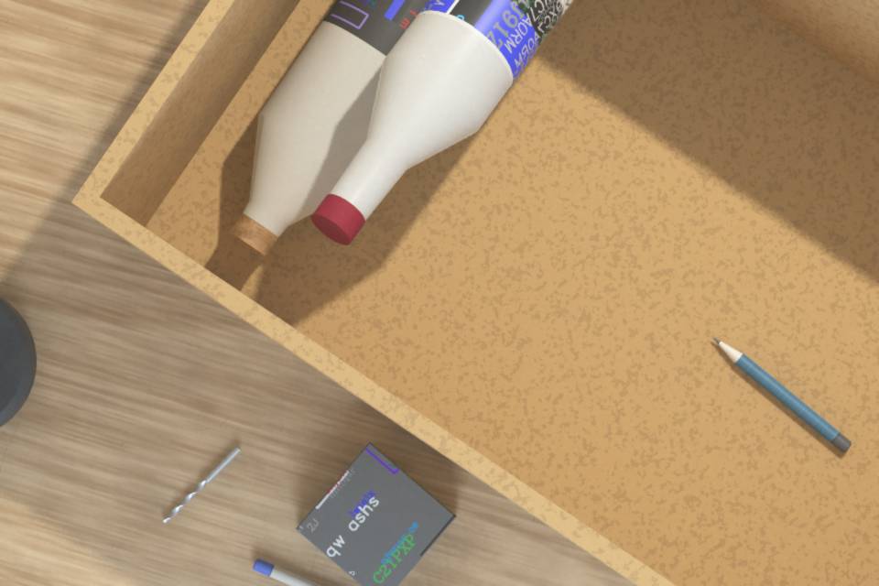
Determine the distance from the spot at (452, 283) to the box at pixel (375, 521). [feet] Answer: 0.6
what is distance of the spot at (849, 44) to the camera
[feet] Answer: 5.3
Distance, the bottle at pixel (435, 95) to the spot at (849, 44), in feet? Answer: 1.0
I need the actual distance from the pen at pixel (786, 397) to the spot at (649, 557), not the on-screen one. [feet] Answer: 0.5
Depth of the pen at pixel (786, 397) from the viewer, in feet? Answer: 5.4
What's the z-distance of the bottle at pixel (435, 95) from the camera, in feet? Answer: 4.9
